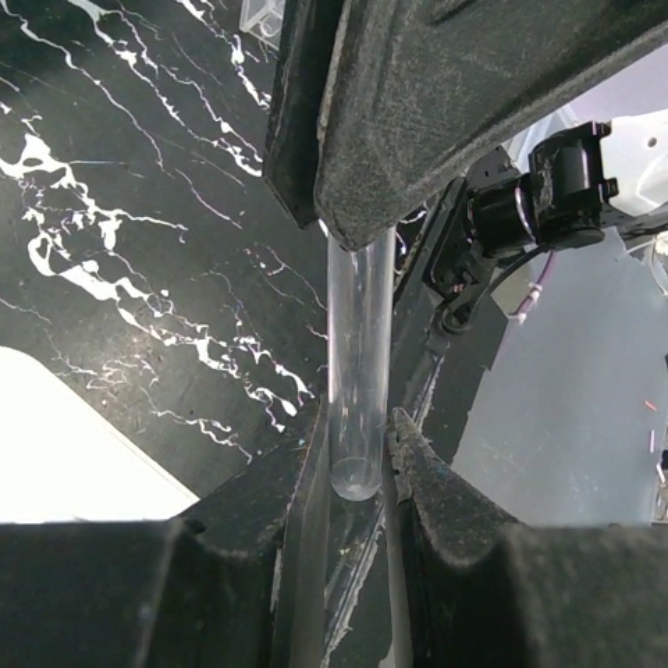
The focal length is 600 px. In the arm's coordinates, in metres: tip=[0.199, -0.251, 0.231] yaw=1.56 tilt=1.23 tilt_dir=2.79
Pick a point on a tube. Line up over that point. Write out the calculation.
Tube: pixel (361, 270)
Where the gripper would land: (71, 439)
Offset right in the image ≈ -0.030 m (measured parallel to the ground, though from here the point appears right of the landing spot)
Offset up in the image ≈ 0.021 m
Image right, in the arm's axes = (cos(yaw), sin(yaw)) = (cos(1.56), sin(1.56)) = (0.011, 1.000)
Image up, in the arm's axes = (-sin(yaw), cos(yaw)) = (-1.000, 0.011)
Move = offset right · image right + offset up · image up = -0.030 · (0.011, 1.000) + 0.021 · (-1.000, 0.011) = (-0.021, -0.030) m
Target = tip + move = (0.199, -0.251) + (-0.021, -0.030) = (0.178, -0.281) m
Distance to move = √((-0.021)² + (-0.030)²) = 0.037 m
Lined up before the move (within 0.02 m)? 0.037 ≥ 0.02, so no
